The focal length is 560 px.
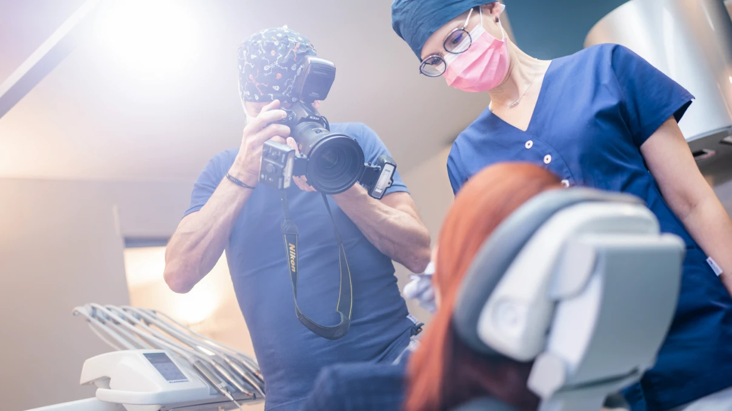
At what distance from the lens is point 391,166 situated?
1285 millimetres

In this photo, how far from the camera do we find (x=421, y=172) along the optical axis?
228 inches

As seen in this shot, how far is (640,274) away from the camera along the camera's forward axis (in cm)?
49

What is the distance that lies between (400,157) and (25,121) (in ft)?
10.6

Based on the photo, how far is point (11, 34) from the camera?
9.06 feet

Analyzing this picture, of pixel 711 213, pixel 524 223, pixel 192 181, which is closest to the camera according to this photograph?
pixel 524 223

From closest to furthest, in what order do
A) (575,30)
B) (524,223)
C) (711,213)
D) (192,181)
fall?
(524,223) → (711,213) → (575,30) → (192,181)

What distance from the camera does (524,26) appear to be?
231 cm

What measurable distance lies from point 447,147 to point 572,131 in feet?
14.1

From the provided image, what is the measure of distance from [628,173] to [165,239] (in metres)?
4.37

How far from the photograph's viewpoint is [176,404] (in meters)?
1.46

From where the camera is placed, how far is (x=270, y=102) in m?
1.39

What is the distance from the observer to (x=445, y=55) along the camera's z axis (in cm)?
134

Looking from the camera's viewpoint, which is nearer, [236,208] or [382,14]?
[236,208]

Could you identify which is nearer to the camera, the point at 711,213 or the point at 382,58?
the point at 711,213

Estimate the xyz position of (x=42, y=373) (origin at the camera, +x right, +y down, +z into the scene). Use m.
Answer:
(-2.21, 1.14, 3.81)

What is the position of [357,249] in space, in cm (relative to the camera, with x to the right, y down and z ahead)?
(-2, 11, 142)

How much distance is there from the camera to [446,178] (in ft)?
17.5

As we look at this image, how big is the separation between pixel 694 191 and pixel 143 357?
1406 mm

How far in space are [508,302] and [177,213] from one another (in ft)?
15.3

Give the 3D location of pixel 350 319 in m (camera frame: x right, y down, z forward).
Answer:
(-0.04, 0.26, 1.29)

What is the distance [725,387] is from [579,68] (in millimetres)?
677

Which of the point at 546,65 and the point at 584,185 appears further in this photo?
the point at 546,65
